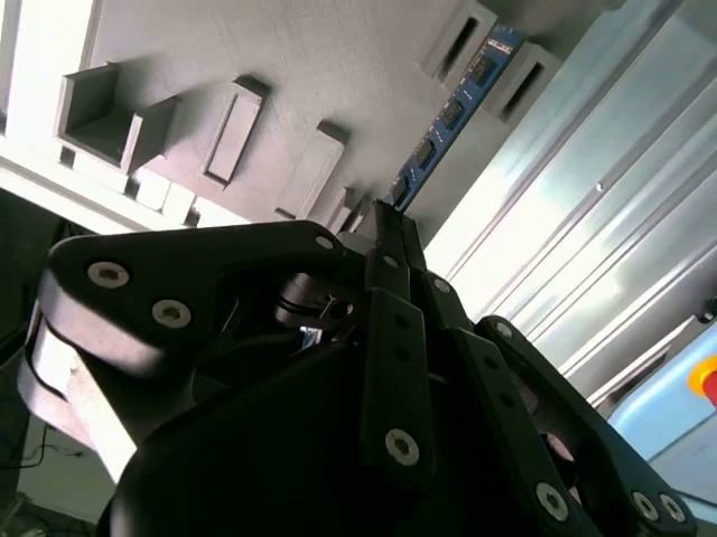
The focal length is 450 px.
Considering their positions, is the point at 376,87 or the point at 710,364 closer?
the point at 376,87

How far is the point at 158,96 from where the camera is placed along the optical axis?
23.3 cm

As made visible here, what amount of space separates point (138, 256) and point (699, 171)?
0.28 meters

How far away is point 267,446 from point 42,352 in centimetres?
4.6

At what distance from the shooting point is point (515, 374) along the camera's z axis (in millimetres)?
114

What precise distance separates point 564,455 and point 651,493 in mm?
17

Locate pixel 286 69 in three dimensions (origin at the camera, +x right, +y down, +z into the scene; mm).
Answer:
(-36, -98, 222)

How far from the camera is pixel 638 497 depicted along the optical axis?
8.4cm

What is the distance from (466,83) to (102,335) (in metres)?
0.14

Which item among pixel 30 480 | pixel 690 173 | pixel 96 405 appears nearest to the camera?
pixel 96 405

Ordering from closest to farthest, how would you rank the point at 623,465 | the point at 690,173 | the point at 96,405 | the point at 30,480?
the point at 96,405 → the point at 623,465 → the point at 690,173 → the point at 30,480

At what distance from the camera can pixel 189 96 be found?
23.2 centimetres

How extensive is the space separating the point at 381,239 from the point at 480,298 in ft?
0.58

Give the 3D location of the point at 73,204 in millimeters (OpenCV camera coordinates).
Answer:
(-179, -38, 278)

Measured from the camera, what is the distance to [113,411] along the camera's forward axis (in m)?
0.07

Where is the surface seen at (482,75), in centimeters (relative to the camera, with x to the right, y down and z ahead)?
(4.5, -6.8, 15.9)

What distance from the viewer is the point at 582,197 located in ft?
0.83

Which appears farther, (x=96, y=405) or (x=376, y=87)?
(x=376, y=87)

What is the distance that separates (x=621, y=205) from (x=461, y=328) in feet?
0.64

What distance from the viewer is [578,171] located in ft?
0.81

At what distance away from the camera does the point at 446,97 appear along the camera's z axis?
223mm

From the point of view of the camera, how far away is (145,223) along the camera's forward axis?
28.3 cm

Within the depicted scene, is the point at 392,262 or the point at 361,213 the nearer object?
the point at 392,262
